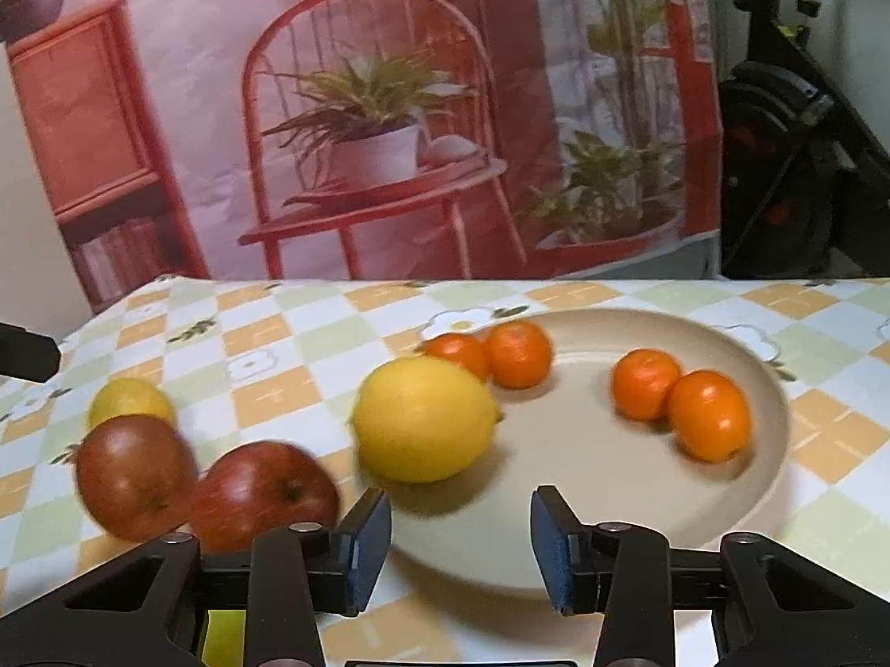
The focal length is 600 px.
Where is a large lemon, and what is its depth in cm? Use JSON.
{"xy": [423, 417], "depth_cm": 24.3}
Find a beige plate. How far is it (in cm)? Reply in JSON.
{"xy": [560, 435], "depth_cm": 28.2}
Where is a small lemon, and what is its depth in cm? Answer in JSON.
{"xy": [128, 395], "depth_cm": 30.4}
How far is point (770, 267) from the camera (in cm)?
122.7
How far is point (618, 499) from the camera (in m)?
0.238
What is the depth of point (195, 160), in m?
0.804
